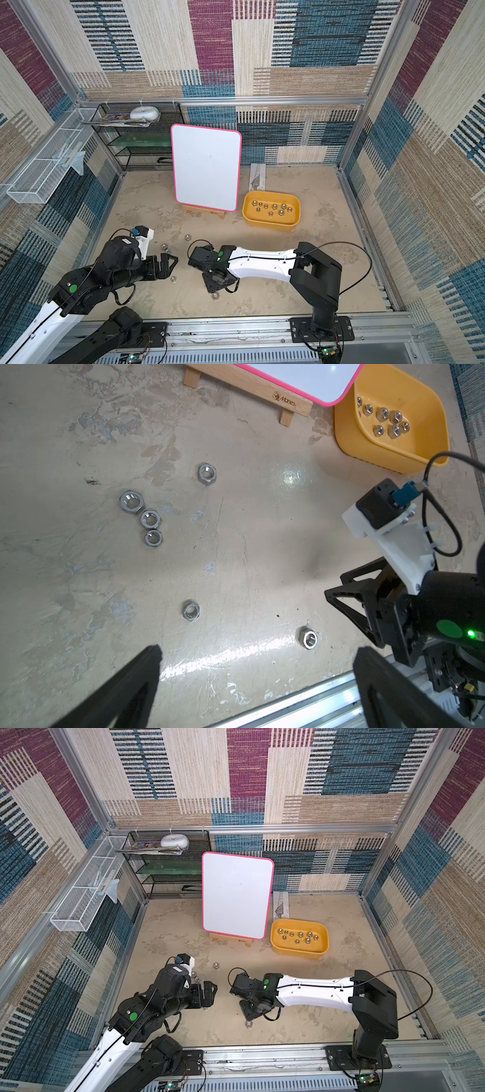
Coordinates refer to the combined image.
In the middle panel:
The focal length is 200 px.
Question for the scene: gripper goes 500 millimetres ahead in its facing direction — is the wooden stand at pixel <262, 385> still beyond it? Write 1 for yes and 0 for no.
0
